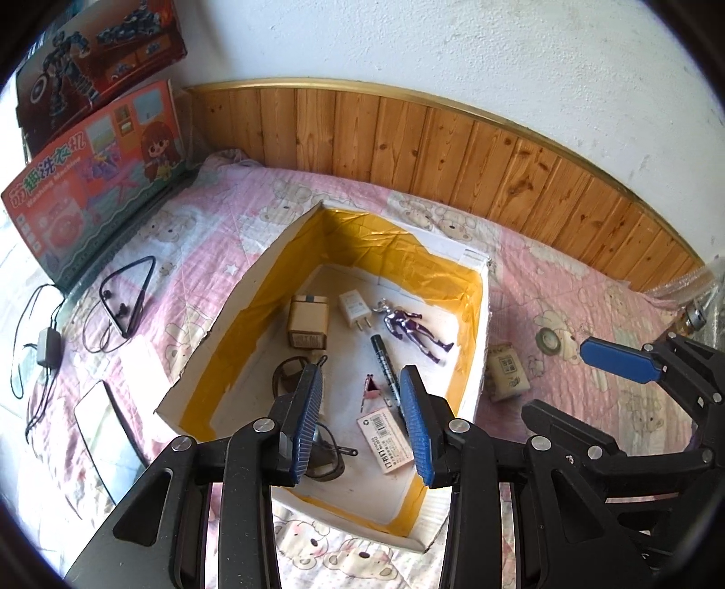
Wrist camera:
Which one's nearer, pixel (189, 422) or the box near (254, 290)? That would be pixel (189, 422).
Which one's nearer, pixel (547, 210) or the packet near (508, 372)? That would be the packet near (508, 372).
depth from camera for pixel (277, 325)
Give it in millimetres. 350 mm or so.
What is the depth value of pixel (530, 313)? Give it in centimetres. Close to 40.5 cm.
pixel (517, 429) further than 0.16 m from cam Yes.
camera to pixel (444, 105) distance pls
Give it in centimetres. It's roughly 40.5 cm from the lens.
